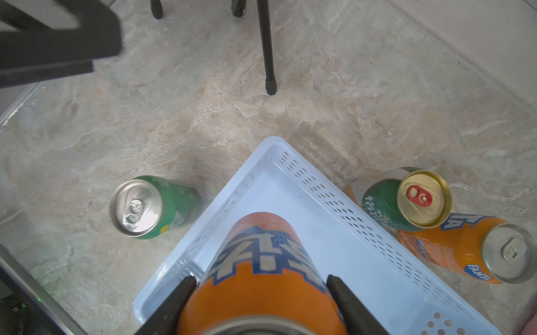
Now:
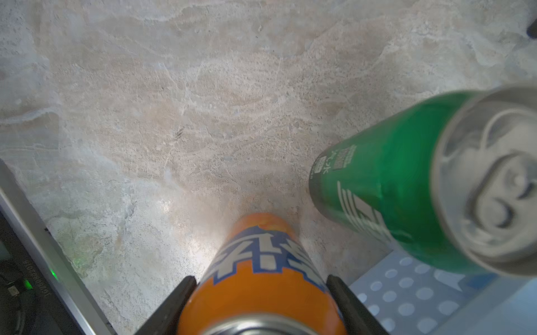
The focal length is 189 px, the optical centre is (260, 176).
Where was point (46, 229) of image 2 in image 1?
[29, 275]
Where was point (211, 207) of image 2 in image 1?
[113, 237]
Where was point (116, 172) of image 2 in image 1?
[60, 233]
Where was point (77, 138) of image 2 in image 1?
[37, 221]
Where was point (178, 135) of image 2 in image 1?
[89, 204]
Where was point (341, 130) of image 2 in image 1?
[176, 175]
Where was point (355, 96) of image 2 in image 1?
[180, 155]
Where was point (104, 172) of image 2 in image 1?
[54, 235]
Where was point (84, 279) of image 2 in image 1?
[53, 296]
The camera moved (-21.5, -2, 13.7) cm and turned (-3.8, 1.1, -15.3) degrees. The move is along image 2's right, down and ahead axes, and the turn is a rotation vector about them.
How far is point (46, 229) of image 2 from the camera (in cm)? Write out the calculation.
Match in image 1: (29, 275)
Lens distortion: small, but non-square pixels can throw off triangulation
Estimated depth ≈ 16.5 cm
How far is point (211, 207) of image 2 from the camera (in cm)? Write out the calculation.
Match in image 1: (113, 237)
Lens distortion: small
Corrected for the turn = (113, 237) rotated by (3.8, -1.1, 15.3) degrees = (100, 183)
Disparity in x = 100 − 211 = -111 px
Pixels from centre = 100 − 260 = -160 px
Depth = (focal length × move right − pixels from centre × move ahead) ÷ disparity = (189 × (-21.5) − (-160) × 13.7) ÷ (-111) = (-4063.5 − (-2192)) ÷ (-111) = -1871.5 ÷ (-111) = 16.9 cm
